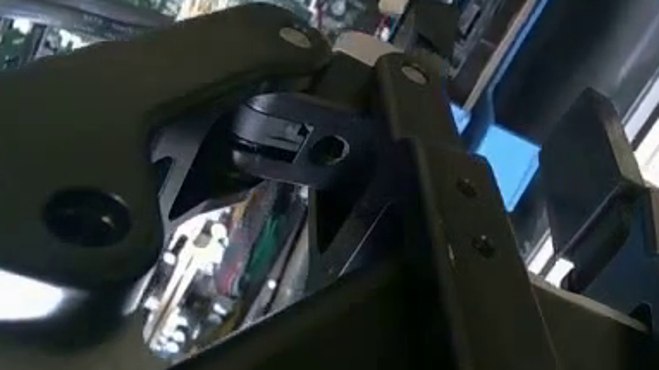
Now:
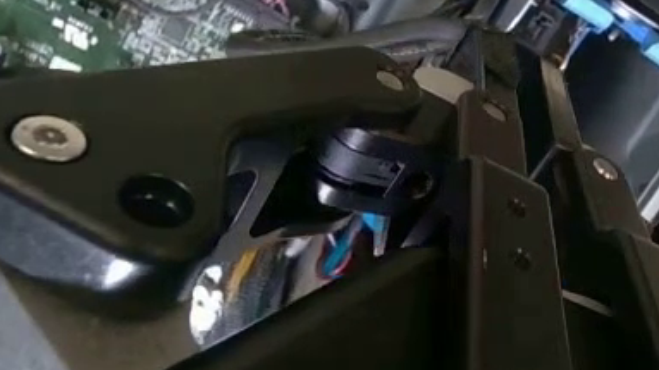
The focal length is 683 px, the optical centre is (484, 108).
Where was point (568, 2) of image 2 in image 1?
out of view
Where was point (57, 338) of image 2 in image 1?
on the gripper
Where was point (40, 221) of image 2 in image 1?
on the gripper
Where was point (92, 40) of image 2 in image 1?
out of view
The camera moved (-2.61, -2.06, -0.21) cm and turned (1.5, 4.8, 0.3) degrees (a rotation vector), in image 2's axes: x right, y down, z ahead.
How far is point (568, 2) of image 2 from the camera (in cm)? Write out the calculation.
In image 1: out of view, so can't triangulate
Depth: about 20.6 cm
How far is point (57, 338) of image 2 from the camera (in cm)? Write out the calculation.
In image 1: it moves with the camera, so can't triangulate
Depth: about 6.3 cm
